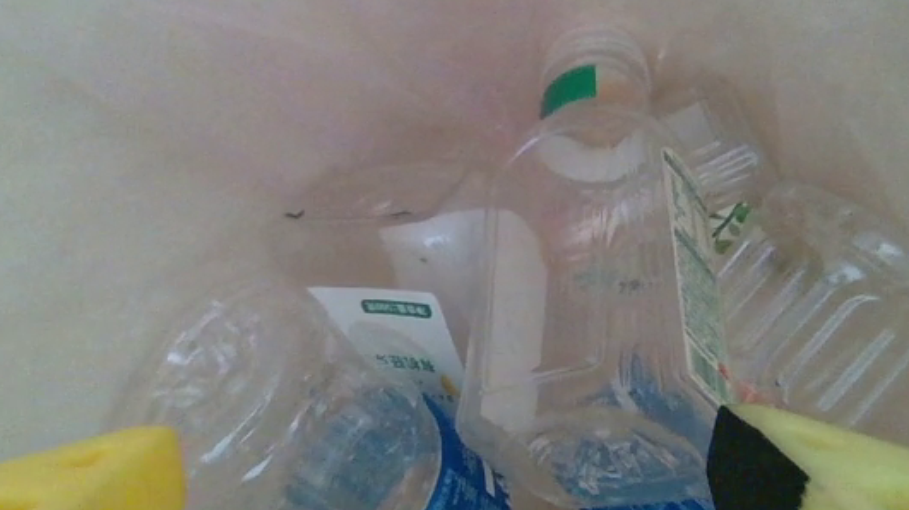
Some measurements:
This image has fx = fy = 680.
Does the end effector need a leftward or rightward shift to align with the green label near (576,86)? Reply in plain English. In this image, the green label near (576,86) sits on the gripper's right.
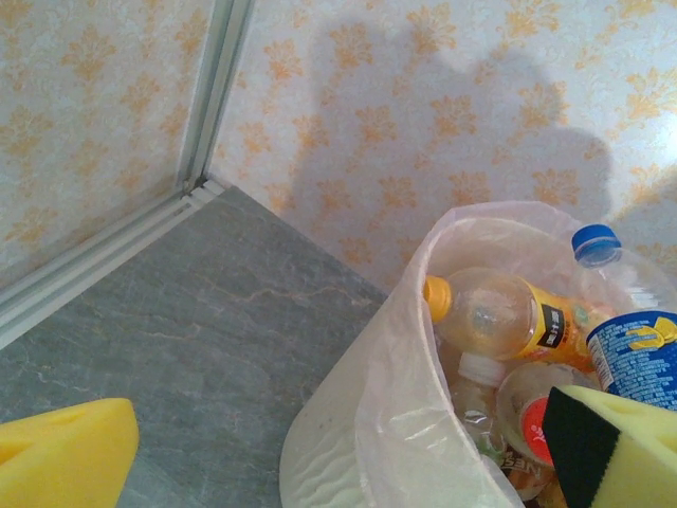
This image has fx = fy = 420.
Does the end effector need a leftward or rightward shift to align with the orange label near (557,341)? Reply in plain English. In this image, the orange label near (557,341) sits on the gripper's right.
